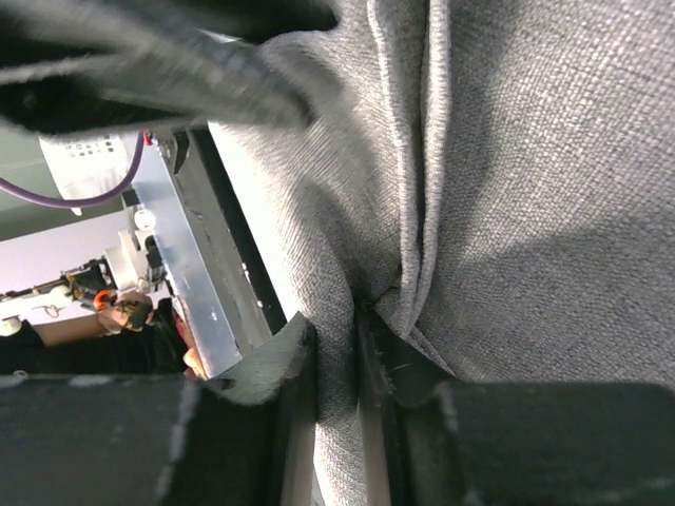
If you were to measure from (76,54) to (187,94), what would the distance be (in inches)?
1.14

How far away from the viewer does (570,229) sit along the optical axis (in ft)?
0.309

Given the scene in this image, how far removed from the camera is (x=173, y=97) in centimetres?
12.0

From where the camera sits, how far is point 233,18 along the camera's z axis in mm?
108

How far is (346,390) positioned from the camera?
0.121m

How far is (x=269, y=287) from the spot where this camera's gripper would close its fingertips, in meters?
0.158

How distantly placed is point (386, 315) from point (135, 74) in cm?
10.2

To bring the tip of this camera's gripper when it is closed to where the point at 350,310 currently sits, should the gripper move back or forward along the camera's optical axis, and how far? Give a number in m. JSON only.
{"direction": "back", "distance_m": 0.026}

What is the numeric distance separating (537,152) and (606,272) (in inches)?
1.22

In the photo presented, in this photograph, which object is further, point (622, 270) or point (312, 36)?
point (312, 36)

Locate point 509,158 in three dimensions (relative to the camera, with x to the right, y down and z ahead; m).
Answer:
(0.041, -0.023, 0.098)

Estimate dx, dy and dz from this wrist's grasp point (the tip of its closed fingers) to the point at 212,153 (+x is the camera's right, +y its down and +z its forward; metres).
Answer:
(-0.093, -0.090, 0.155)

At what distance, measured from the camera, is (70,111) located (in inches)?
4.85

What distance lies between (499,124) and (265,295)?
0.768 ft

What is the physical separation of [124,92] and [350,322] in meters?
0.096

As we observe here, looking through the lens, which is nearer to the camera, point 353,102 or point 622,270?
point 622,270

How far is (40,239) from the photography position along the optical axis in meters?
1.936

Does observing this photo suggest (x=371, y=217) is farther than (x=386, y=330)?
Yes

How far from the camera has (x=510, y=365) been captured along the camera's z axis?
0.394 ft

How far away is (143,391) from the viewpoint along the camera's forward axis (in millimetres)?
33

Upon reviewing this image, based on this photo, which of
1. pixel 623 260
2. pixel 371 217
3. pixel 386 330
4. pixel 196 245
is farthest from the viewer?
pixel 196 245

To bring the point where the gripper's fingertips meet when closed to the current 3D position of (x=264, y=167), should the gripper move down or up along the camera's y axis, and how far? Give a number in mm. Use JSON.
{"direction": "up", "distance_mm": 45}

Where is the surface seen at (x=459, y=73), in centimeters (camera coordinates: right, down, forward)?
(2.9, -4.3, 9.9)

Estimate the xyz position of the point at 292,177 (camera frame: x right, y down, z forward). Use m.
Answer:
(-0.015, -0.023, 0.128)

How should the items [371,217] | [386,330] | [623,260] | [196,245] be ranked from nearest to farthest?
[623,260], [386,330], [371,217], [196,245]

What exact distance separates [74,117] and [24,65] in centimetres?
2.0

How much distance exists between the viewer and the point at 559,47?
3.33 inches
